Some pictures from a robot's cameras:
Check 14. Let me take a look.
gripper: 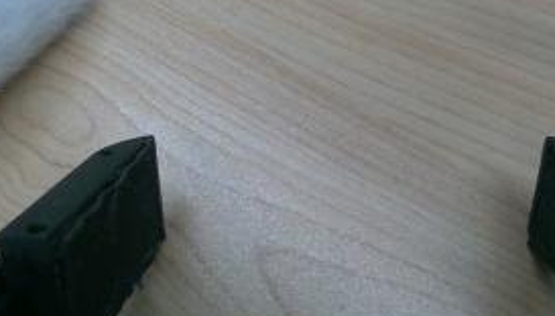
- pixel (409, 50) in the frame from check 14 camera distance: 12.1cm.
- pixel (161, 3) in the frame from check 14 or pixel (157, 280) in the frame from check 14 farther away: Pixel (161, 3) in the frame from check 14.
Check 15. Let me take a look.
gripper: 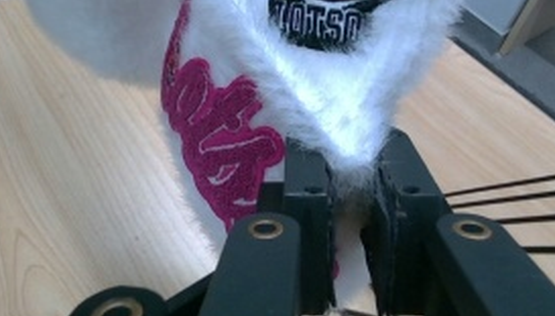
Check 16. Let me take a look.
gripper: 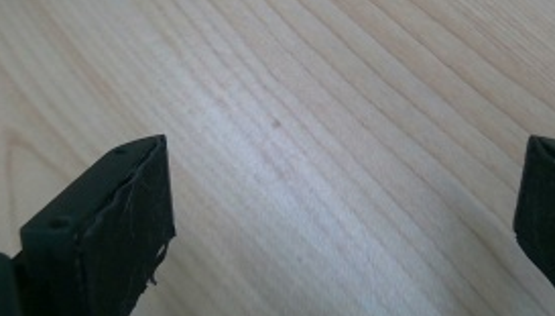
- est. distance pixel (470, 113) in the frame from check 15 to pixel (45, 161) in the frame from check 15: 39.1cm.
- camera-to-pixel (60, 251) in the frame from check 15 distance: 32.1cm.
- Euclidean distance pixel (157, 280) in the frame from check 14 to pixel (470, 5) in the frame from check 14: 11.3cm.
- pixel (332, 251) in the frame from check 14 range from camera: 10.0cm.
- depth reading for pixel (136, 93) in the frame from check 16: 14.6cm.
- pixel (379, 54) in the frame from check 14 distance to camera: 12.1cm.
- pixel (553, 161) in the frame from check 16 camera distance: 7.9cm.
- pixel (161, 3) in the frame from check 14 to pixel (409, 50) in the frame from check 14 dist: 7.6cm.
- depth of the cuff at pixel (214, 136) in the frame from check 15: 11.2cm.
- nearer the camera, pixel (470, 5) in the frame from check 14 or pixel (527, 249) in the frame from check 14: Pixel (527, 249) in the frame from check 14.
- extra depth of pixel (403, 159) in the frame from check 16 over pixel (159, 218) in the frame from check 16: 3.7cm.
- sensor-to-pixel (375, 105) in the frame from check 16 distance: 13.7cm.
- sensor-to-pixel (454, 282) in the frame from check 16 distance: 11.4cm.
